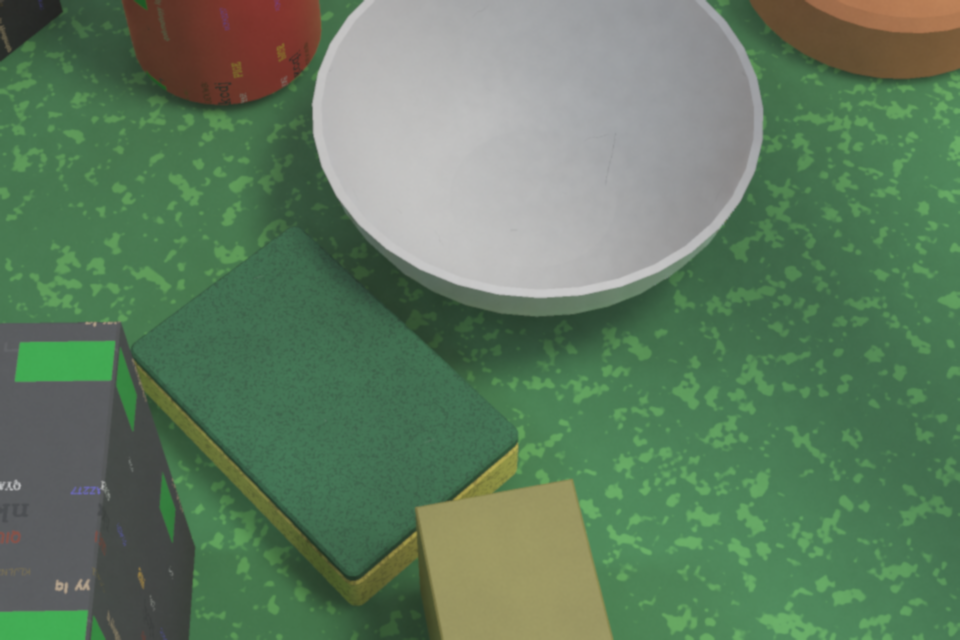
Tell me how far into the scene the bowl seen at (x=538, y=143) sits, measured from the camera. (Unit: cm) Leave out the unit.

66.4

How far away from the viewer does the surface at (x=170, y=594) sit? (Unit: cm) Leave out the unit.

53.1

Distance from camera to the surface at (x=100, y=75) minus distance to the surface at (x=223, y=324): what is it? (Unit: cm) Leave out the unit.

9.0

Is the sponge seen at (x=324, y=410) nearer than 30 cm to the camera or not?

No.

In this image, which is closer: the surface at (x=82, y=475) or the surface at (x=214, y=66)?

surface at (x=82, y=475)

whether the surface at (x=248, y=610) is farther from the viewer than the surface at (x=43, y=501)

Yes.

